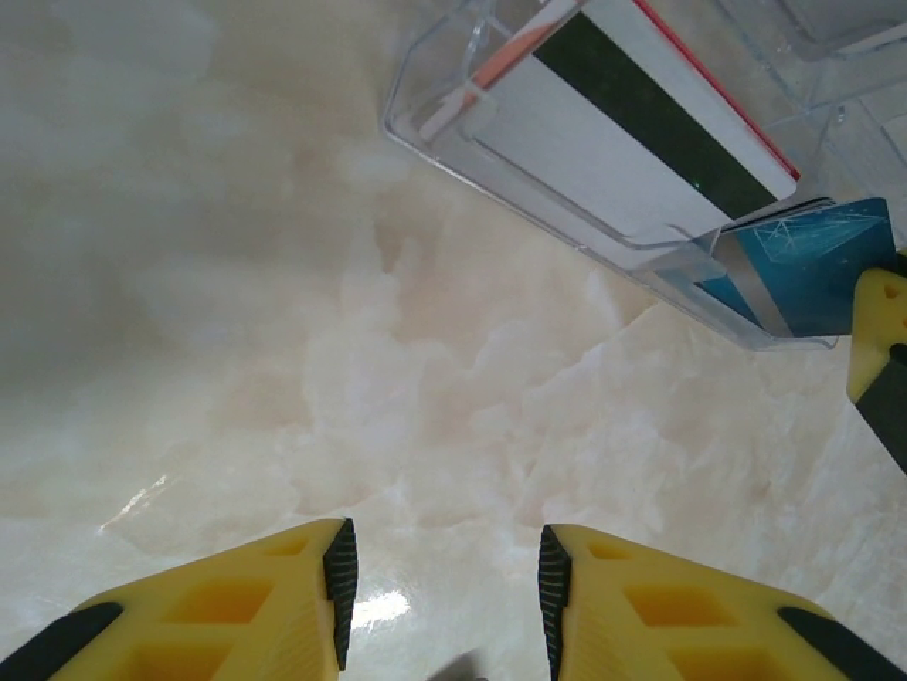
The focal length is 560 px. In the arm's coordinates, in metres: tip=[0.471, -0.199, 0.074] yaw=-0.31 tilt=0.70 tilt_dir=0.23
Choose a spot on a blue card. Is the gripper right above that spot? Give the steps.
Blue card: at (795, 268)
Where the gripper would land: (317, 460)
Gap right in the image ≈ 0.143 m
Gap up in the image ≈ 0.049 m
Image right, in the arm's axes = (cos(yaw), sin(yaw)) = (cos(-0.31), sin(-0.31)) = (0.952, -0.305)
Image up, in the arm's axes = (-sin(yaw), cos(yaw)) = (0.305, 0.952)
Move = gap right · image right + gap up · image up = 0.143 · (0.952, -0.305) + 0.049 · (0.305, 0.952) = (0.151, 0.003) m
Goal = tip + move = (0.471, -0.199) + (0.151, 0.003) = (0.622, -0.196) m
Length of the move = √(0.151² + 0.003²) = 0.151 m
Lined up (within 0.02 m)? 0.151 ≥ 0.02, so no
